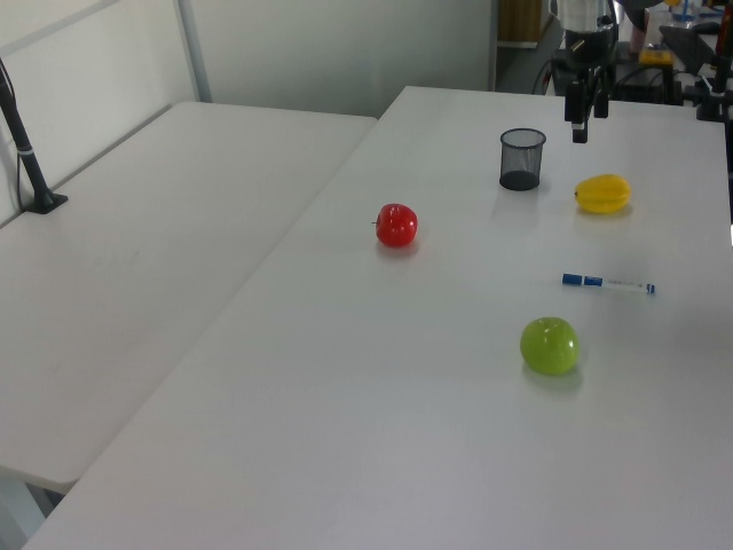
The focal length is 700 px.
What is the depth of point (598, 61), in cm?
100.5
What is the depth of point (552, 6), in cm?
104.9
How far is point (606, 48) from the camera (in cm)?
99.6
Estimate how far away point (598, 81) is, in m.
1.034
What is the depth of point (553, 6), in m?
1.045
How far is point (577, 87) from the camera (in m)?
1.005
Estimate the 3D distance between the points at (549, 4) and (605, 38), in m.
0.123
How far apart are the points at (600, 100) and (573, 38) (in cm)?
15.1
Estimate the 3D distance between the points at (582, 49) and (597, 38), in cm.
2.5
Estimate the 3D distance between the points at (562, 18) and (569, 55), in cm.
5.4
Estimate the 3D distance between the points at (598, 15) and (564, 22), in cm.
5.1
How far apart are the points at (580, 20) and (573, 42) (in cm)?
3.9
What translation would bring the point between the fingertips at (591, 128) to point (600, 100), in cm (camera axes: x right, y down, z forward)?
1.8, -4.8, 0.9
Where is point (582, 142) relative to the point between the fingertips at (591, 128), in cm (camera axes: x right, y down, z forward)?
-2.7, 2.9, -3.9
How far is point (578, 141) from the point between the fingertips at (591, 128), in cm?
5.6
